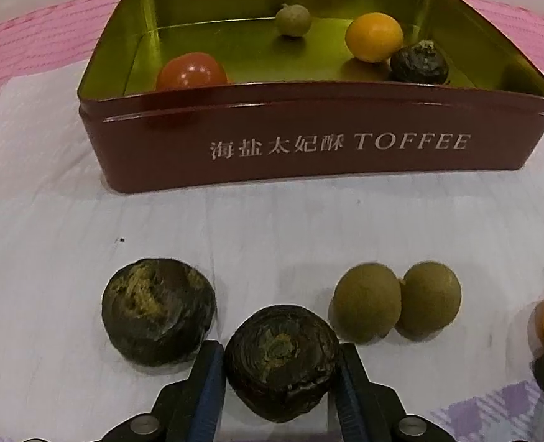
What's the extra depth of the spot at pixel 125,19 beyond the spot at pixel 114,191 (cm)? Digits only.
3.5
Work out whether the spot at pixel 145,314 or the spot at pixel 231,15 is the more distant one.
spot at pixel 231,15
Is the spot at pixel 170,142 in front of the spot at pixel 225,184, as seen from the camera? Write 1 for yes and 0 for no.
1
